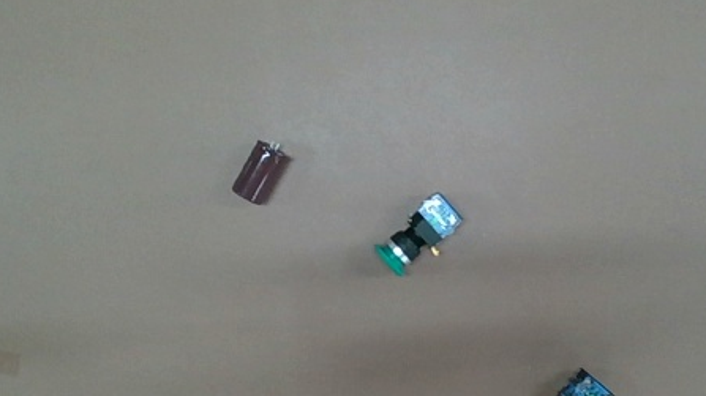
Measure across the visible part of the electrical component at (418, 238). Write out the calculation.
Physical size ≈ 7.7 cm
Edges: (389, 265), (453, 207)
Size in pixels = √((453 - 389)² + (265 - 207)²) = 86 px
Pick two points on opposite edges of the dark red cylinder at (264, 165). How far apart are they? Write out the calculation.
Physical size ≈ 5.6 cm
Edges: (246, 199), (277, 144)
Size in pixels = √((277 - 246)² + (199 - 144)²) = 63 px
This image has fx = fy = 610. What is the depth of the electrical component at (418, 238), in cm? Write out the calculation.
Depth = focal length × physical size / size in pixels = 610 × 7.7 / 86 = 54.6 cm
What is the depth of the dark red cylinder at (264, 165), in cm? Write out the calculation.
Depth = focal length × physical size / size in pixels = 610 × 5.6 / 63 = 54.2 cm
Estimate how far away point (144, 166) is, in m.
0.560
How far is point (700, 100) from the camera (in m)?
0.545
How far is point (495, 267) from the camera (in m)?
0.571
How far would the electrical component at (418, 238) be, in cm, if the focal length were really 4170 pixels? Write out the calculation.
Depth = focal length × physical size / size in pixels = 4170 × 7.7 / 86 = 373.4 cm
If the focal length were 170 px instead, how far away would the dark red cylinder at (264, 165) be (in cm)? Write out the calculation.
Depth = focal length × physical size / size in pixels = 170 × 5.6 / 63 = 15.1 cm
